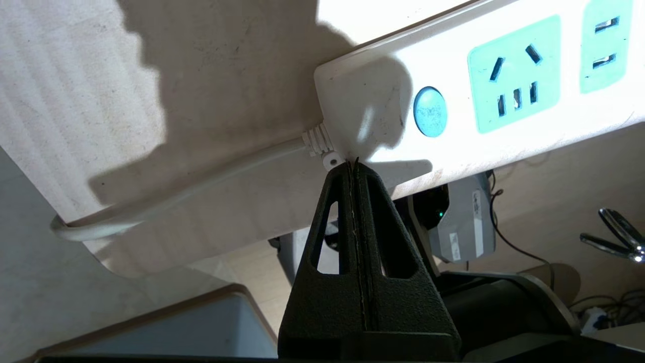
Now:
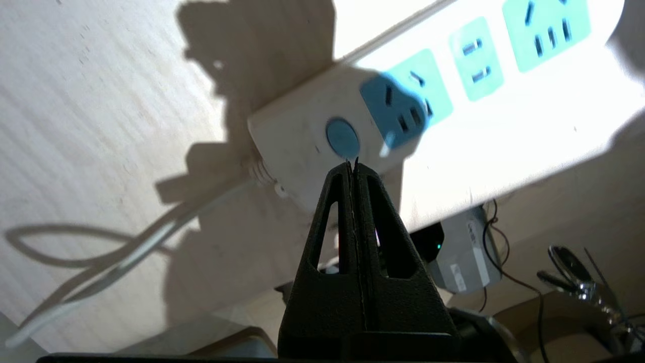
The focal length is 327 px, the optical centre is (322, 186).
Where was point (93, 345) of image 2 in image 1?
[157, 256]
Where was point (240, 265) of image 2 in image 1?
hidden
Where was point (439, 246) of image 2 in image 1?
[441, 214]
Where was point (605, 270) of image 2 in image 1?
[577, 253]
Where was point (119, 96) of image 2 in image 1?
out of view
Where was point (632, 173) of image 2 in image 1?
[620, 162]
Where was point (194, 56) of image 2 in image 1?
out of view
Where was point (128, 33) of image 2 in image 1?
out of view
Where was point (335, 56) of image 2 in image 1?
out of view
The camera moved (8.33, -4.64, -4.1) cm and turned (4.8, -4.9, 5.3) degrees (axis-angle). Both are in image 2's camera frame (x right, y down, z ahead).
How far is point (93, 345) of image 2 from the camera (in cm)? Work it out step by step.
Same point in image 1: (157, 256)
Lens distortion: small
Corrected for the turn = (157, 256) rotated by (-4.8, 4.9, -5.3) degrees = (196, 296)
Shift in x = 196 - 93 = 103 px
Pixels from centre = 196 - 322 = -126 px
Depth = (focal length * move right - pixels from centre * move ahead) / shift = (327 * 8.33 - (-126) * (-4.1)) / 103 = (2723.91 - 516.6) / 103 = 2207.31 / 103 = 21.4 cm
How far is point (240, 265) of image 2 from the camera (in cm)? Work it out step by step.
Same point in image 1: hidden, so can't triangulate
Depth by eye: about 20.1 cm
